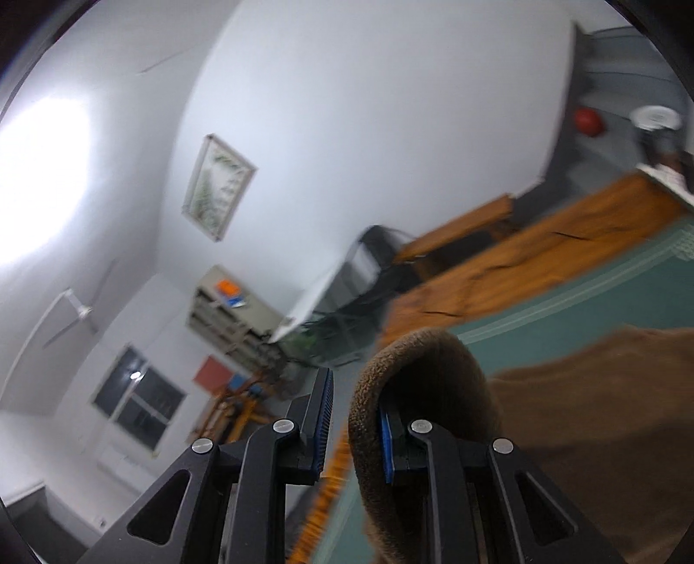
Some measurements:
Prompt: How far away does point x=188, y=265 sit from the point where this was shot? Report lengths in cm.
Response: 342

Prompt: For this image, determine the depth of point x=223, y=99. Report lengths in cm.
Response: 158

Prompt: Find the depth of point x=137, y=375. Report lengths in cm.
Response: 321

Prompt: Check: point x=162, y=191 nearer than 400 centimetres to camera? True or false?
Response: True.

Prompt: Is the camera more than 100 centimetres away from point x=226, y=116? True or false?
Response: True.

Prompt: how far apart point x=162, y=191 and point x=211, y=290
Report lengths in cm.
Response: 150

